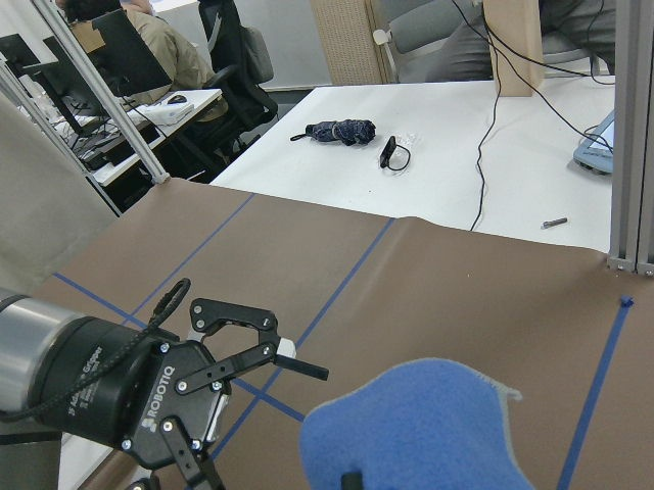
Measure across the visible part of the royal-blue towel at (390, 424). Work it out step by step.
Real span ≈ 9.0 cm
Opposite edges: (302, 424), (508, 424)
Span in pixels = 508 − 302 = 206 px
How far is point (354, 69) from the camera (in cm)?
282.6
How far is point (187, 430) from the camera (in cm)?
31.2
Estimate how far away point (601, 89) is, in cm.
113.0
